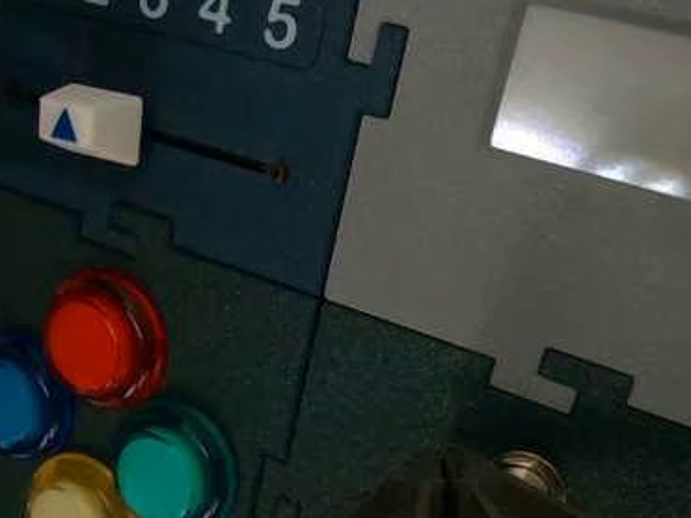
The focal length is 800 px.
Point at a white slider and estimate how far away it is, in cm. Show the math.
Pixel: (90, 123)
Edge pixels: (39, 111), (143, 133)
Apparent size = √((143 - 39)² + (133 - 111)²) = 106 px
True size ≈ 2.0 cm
Distance = focal length · true size / apparent size = 800 · 2.0 / 106 = 15.1 cm
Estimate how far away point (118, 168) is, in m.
0.17
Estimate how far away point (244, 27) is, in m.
0.15
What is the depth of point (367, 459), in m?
0.16
